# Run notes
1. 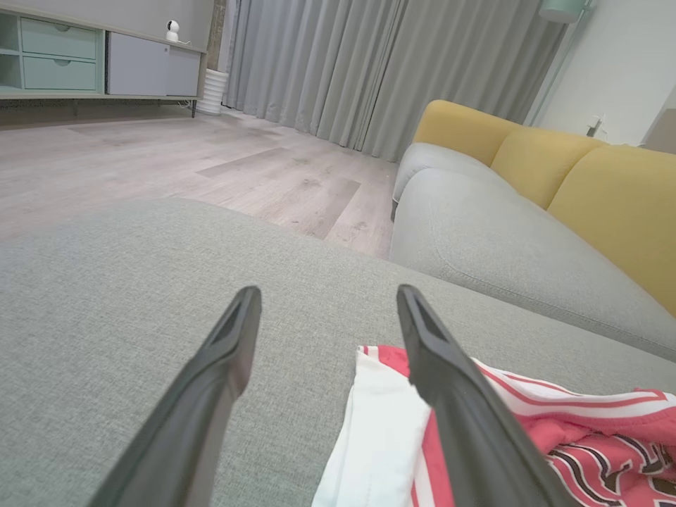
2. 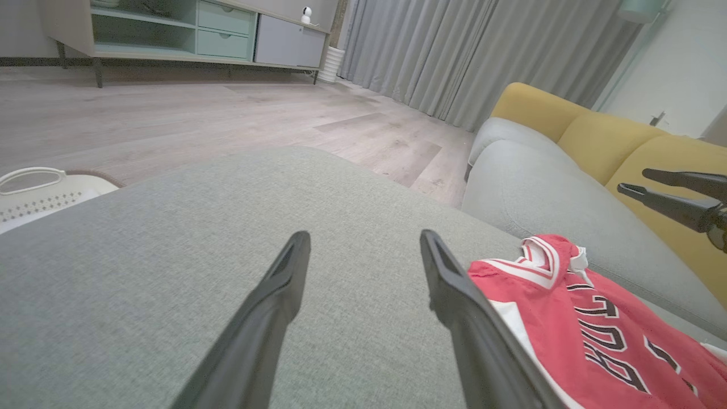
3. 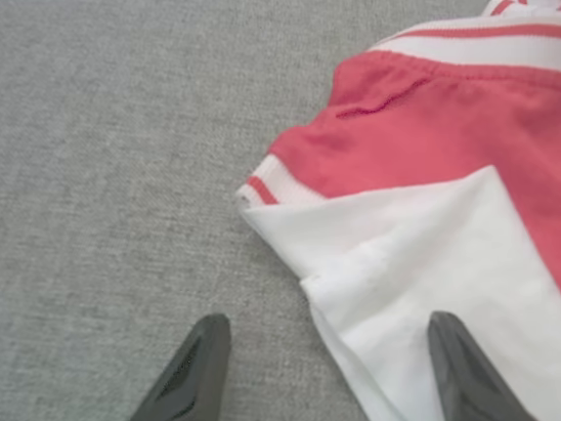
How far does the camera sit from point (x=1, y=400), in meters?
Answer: 0.10
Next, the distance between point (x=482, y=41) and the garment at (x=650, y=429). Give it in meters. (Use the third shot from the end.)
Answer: 3.76
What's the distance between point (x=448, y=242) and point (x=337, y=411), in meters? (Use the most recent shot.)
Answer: 0.05
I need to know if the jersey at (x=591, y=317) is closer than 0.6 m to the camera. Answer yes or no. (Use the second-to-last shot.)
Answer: yes
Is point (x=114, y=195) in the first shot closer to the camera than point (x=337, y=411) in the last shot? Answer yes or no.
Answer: no
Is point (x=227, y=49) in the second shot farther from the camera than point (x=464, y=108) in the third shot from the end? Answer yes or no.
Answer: no
